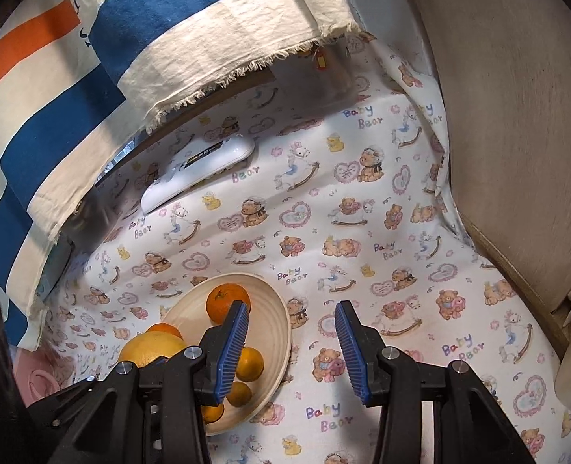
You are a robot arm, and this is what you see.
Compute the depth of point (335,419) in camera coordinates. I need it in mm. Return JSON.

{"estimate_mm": 146}

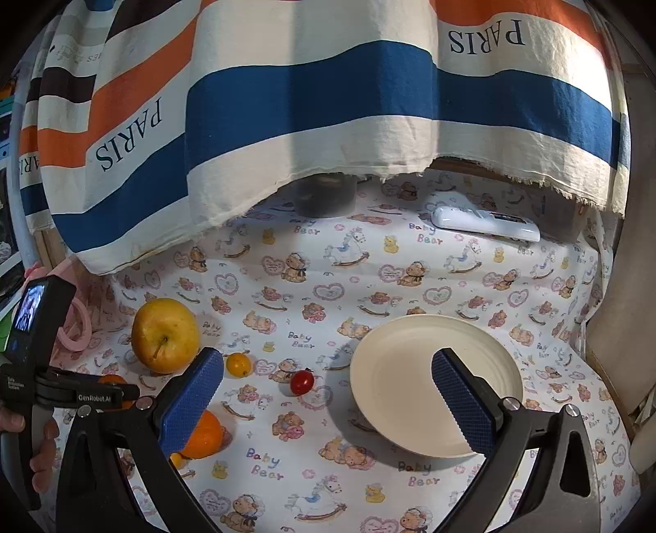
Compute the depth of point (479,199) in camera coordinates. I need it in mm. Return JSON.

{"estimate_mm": 321}

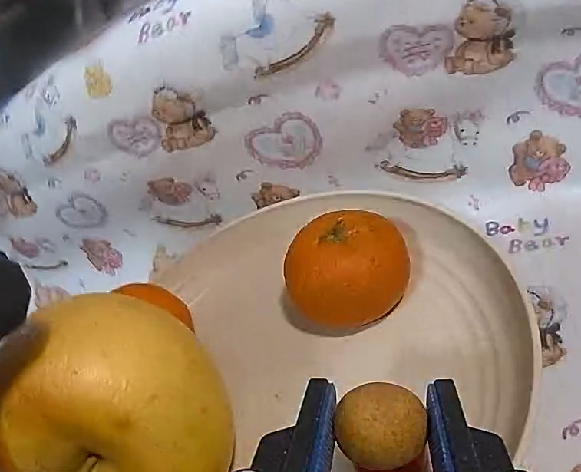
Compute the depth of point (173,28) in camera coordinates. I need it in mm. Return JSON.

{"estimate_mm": 176}

